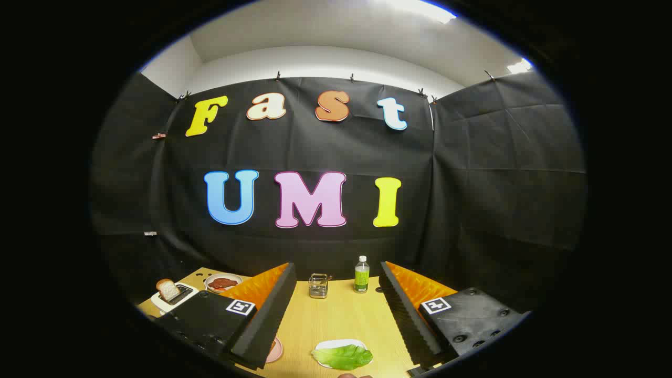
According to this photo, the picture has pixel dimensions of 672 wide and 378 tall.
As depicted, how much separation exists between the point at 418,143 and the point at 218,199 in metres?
1.245

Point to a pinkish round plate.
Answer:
(275, 351)

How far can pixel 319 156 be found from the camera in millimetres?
862

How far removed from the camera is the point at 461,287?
625 mm

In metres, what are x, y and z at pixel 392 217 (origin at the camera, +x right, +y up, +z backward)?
(0.292, -0.135, -0.928)

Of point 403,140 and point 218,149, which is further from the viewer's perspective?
point 403,140

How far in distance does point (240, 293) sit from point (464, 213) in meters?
1.008

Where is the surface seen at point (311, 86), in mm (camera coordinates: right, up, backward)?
(-189, 796, -873)

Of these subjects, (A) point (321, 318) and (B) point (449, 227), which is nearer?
(A) point (321, 318)

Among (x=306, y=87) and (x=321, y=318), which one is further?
(x=306, y=87)

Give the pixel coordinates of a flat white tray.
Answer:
(338, 344)

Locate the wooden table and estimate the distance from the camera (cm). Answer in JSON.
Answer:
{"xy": [336, 315], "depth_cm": 48.0}

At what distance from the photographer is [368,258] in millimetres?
886

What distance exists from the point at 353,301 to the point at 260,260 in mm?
521

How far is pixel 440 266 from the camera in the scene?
829 mm

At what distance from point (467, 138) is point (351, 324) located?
119.1cm

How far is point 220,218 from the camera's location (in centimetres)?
74.6

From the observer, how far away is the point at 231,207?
0.761 metres

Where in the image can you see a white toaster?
(181,297)

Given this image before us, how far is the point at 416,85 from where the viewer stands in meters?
1.075

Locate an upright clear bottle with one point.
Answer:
[362, 275]

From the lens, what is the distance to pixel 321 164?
0.862 meters

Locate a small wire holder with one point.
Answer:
(318,285)
